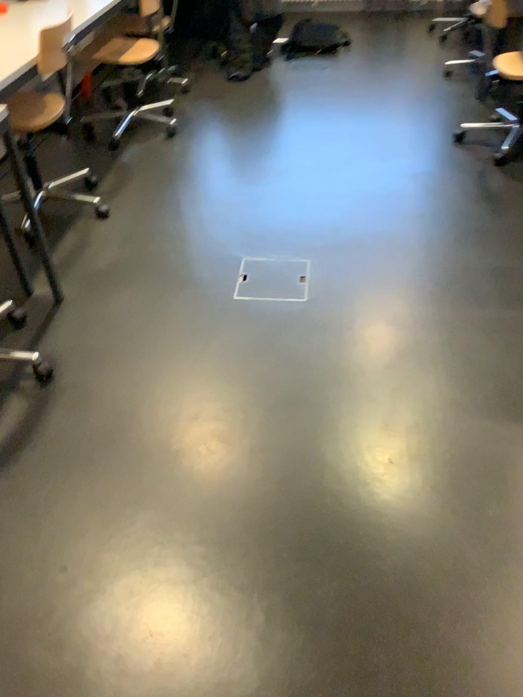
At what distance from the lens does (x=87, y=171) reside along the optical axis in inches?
122

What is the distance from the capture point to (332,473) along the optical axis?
1601mm

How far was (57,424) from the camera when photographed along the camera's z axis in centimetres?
178

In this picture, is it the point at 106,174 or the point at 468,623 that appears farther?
the point at 106,174

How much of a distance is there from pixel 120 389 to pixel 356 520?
0.86m

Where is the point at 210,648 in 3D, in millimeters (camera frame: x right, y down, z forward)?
(-110, 670, 1263)

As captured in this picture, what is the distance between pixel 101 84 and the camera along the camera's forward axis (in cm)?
389

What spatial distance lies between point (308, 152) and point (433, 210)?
875 mm

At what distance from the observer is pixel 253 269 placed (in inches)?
93.4

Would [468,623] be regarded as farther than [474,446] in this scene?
No

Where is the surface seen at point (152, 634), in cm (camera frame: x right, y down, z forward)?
(-24, 65, 129)

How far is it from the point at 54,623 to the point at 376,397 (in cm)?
107

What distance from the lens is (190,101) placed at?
401 cm

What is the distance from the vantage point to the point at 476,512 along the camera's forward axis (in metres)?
1.49

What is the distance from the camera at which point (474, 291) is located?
221 centimetres

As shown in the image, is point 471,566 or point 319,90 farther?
point 319,90

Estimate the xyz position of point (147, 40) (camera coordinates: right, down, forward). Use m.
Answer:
(-0.72, -1.92, 3.70)

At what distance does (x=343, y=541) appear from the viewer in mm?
1442

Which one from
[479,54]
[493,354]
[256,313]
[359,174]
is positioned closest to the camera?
[493,354]

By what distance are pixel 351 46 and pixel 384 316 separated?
139 inches

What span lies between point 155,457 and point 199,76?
3.66 meters

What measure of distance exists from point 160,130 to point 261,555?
2882mm

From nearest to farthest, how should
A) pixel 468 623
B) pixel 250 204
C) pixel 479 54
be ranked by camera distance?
pixel 468 623 < pixel 250 204 < pixel 479 54
